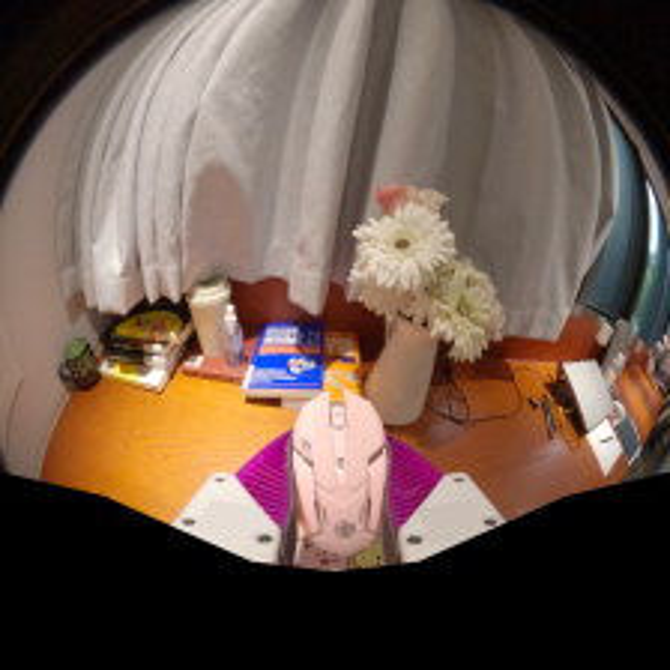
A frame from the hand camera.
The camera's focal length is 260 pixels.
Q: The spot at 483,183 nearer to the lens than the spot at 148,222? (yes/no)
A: no
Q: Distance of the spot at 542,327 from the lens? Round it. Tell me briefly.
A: That's 47cm.
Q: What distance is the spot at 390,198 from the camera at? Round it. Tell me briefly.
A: The depth is 30cm.
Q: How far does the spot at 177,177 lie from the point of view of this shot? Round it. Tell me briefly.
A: It's 28cm away.
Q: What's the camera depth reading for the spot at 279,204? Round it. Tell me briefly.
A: Around 45cm.
